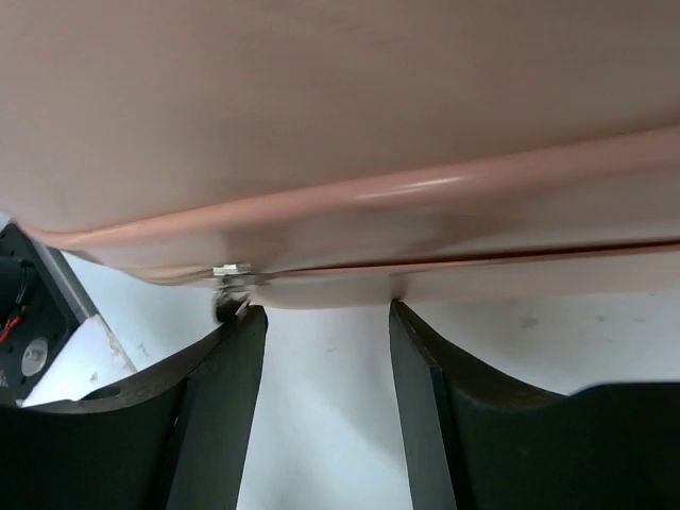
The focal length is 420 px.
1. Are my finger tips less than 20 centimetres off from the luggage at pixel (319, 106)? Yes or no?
yes
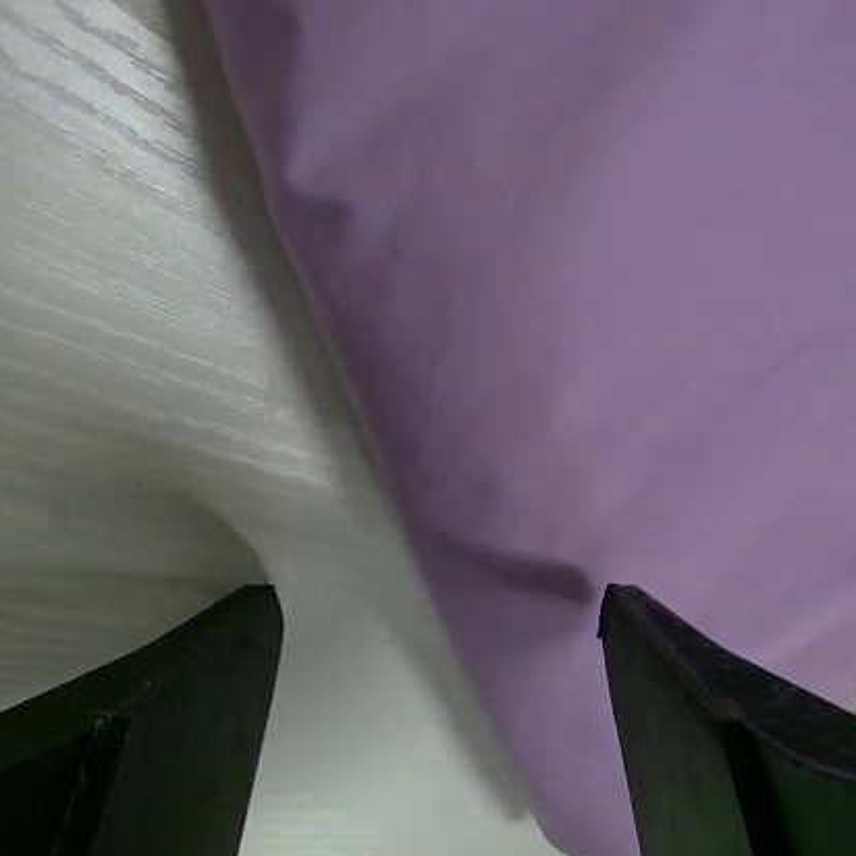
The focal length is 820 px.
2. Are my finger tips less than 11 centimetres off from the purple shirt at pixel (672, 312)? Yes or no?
yes
